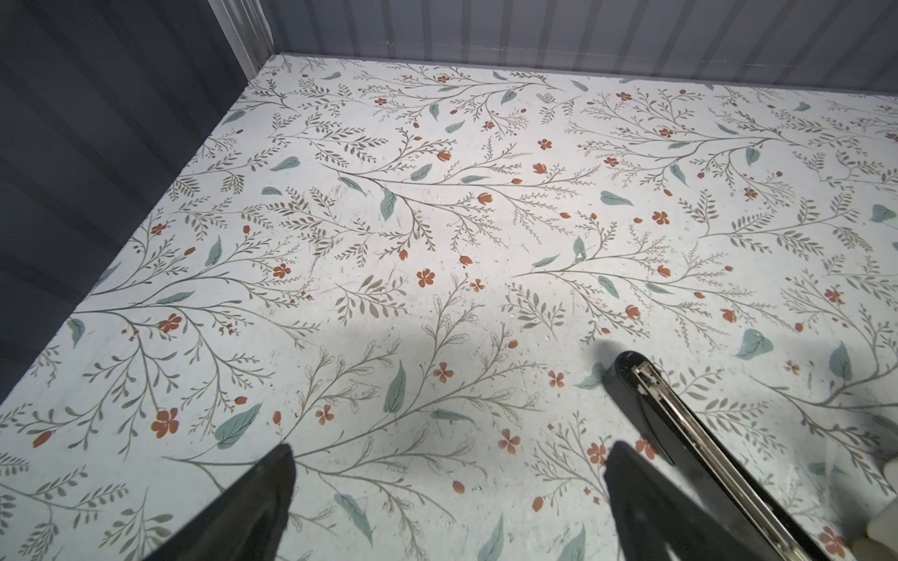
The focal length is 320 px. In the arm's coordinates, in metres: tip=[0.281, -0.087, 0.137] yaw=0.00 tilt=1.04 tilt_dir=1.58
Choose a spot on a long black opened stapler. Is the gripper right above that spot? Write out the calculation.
Long black opened stapler: pixel (681, 422)
Where the gripper would land: (447, 482)
Offset right in the picture ≈ 0.143 m
Offset up in the picture ≈ 0.028 m
Picture right, in the arm's axes = (cos(yaw), sin(yaw)) = (cos(0.00), sin(0.00)) = (1.000, 0.000)
Picture up, in the arm's axes = (-sin(yaw), cos(yaw)) = (0.000, 1.000)
Move = offset right × picture right + offset up × picture up = 0.143 × (1.000, 0.000) + 0.028 × (0.000, 1.000) = (0.143, 0.028) m
New position = tip + move = (0.281, -0.087) + (0.143, 0.028) = (0.424, -0.059) m
Length of the move = √(0.143² + 0.028²) = 0.146 m
Lined up (within 0.02 m)? 0.146 ≥ 0.02, so no
